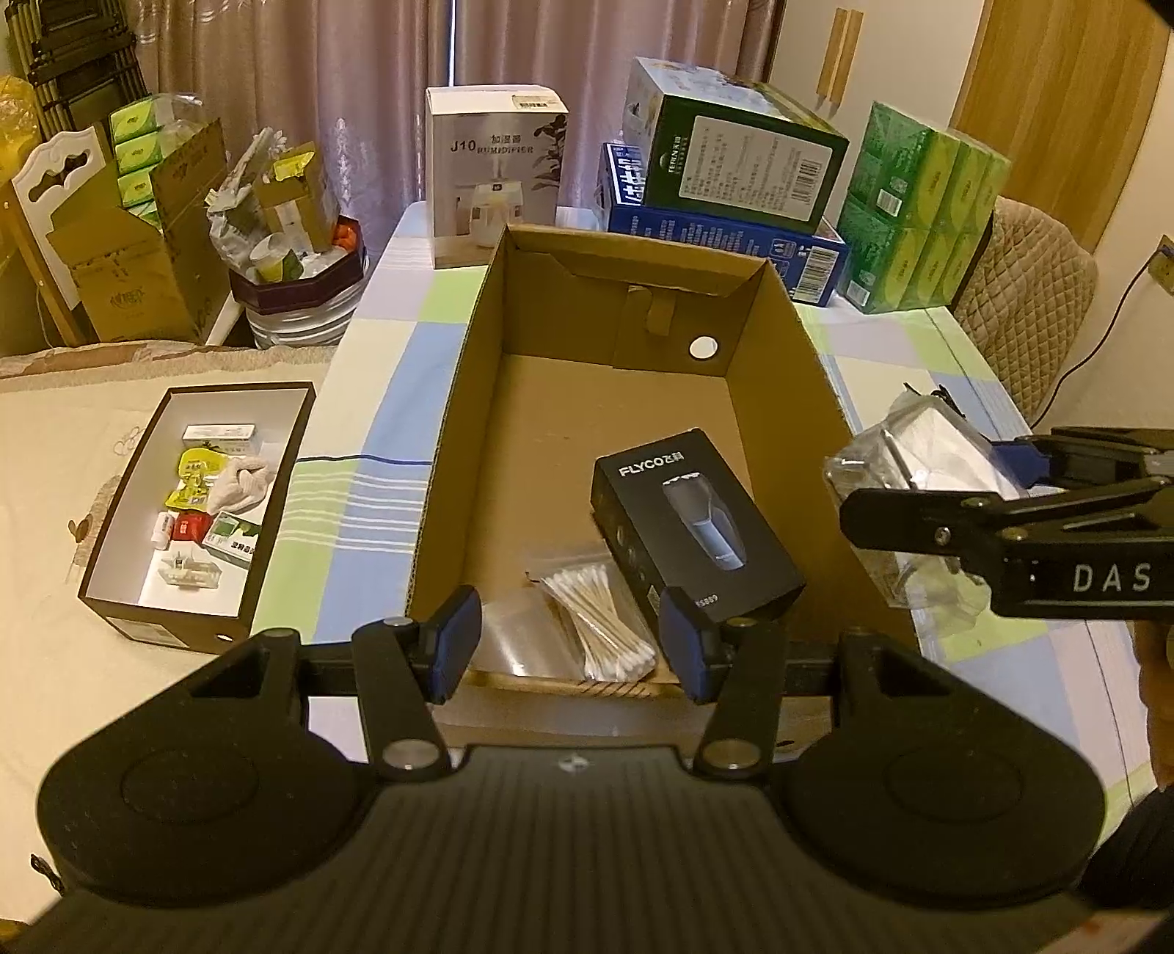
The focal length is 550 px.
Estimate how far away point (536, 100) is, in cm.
46.3
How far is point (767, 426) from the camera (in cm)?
38.7
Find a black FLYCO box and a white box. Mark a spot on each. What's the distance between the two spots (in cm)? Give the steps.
Black FLYCO box: at (674, 514), depth ≈ 31.0 cm
White box: at (495, 140), depth ≈ 46.1 cm
Gap in the image plane ≈ 36.7 cm
Depth gap = 46.1 - 31.0 = 15.1 cm
Distance = sqrt(gap in the image plane^2 + depth gap^2) = sqrt(36.7^2 + 15.1^2) = 39.7 cm
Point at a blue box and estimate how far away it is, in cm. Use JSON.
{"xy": [808, 263], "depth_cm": 55.8}
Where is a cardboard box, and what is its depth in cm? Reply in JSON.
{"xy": [727, 147], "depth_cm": 46.1}
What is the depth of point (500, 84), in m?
1.221
